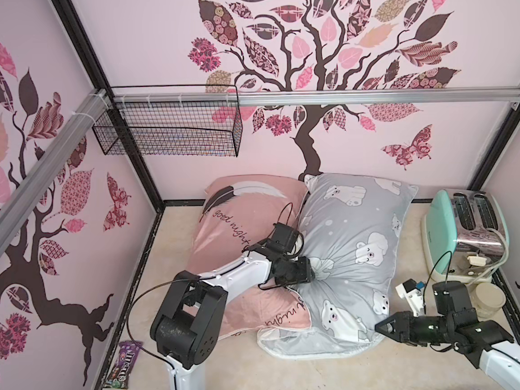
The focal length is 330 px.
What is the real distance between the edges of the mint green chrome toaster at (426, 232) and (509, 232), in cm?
23.5
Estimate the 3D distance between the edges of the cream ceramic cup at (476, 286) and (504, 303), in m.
0.080
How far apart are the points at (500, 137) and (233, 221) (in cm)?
89.4
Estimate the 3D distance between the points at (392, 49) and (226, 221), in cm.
66.3
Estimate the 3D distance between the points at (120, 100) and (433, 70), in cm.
89.0
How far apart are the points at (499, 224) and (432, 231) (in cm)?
20.0
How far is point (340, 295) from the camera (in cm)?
83.6
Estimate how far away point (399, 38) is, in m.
0.851
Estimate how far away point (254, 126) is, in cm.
105.3
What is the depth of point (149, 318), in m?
0.944
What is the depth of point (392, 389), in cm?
82.1
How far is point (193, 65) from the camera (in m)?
0.892
